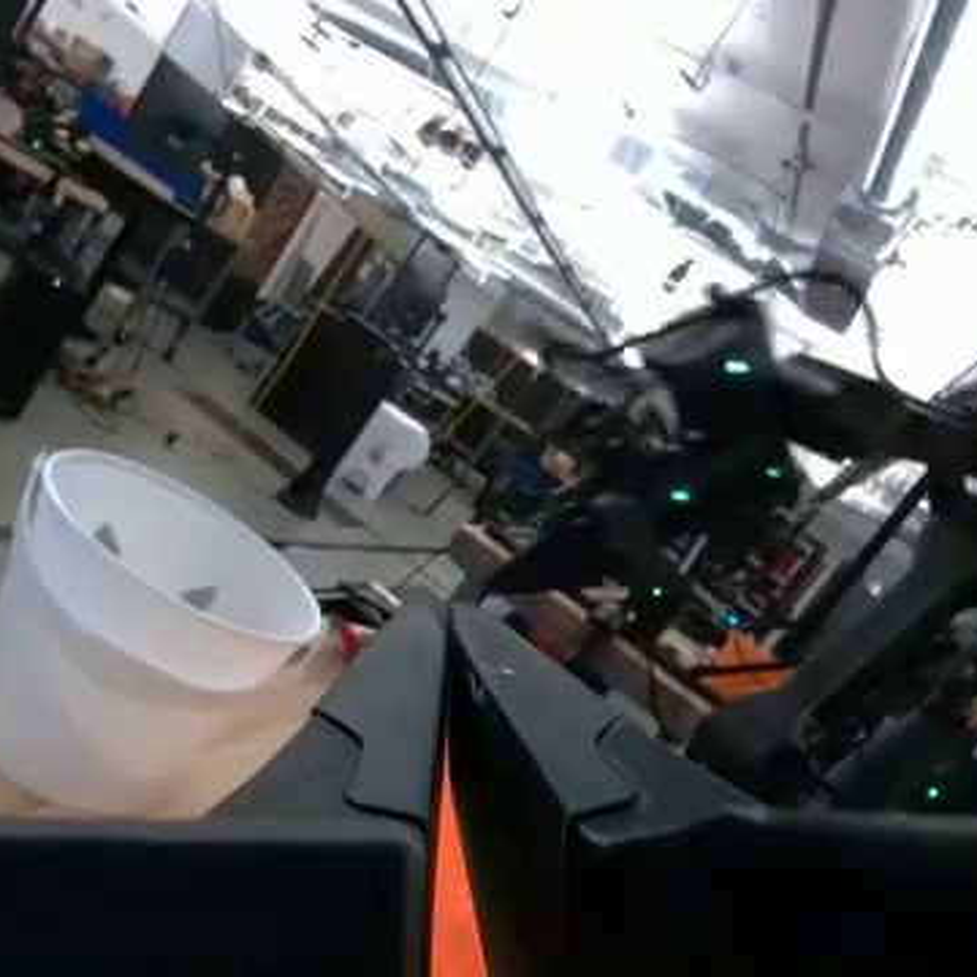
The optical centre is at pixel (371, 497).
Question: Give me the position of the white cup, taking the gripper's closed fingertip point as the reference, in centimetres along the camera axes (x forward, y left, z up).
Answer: (23.8, 10.3, -3.7)

